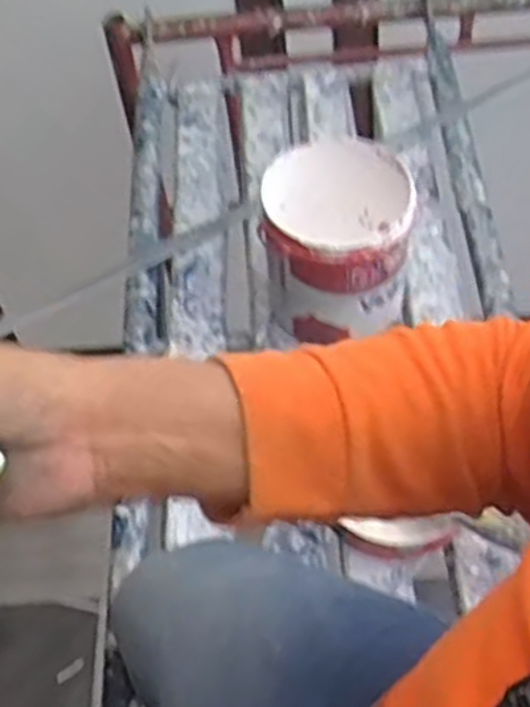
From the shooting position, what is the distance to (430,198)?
131.1 cm

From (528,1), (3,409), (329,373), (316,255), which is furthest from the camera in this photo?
(528,1)

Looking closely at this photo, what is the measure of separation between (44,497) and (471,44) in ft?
4.817

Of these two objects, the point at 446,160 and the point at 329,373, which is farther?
the point at 446,160

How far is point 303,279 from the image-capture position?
3.445ft

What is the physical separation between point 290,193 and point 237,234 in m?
0.174

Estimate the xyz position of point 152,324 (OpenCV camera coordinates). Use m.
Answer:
(-0.148, -0.039, 1.197)

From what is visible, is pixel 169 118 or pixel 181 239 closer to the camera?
pixel 181 239

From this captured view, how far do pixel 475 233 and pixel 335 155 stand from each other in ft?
0.887

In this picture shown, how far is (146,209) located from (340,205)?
0.299 metres

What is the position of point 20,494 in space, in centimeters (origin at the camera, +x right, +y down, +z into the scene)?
(-10.0, 5.8, 37.3)

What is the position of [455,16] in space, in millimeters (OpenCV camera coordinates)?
(332, -588, 1564)

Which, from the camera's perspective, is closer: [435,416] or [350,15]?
[435,416]

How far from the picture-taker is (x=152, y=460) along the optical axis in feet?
1.282

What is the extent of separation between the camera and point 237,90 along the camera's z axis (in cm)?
145.2

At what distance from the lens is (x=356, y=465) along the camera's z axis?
42.9cm

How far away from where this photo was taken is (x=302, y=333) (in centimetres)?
114.3

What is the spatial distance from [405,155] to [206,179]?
297 mm

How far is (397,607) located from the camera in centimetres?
69.1

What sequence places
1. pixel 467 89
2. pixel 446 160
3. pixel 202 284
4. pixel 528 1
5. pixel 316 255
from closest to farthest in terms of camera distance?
pixel 316 255, pixel 202 284, pixel 446 160, pixel 528 1, pixel 467 89

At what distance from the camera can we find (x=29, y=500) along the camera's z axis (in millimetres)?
374

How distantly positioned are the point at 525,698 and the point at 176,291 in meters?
1.001

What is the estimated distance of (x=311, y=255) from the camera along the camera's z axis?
100.5cm
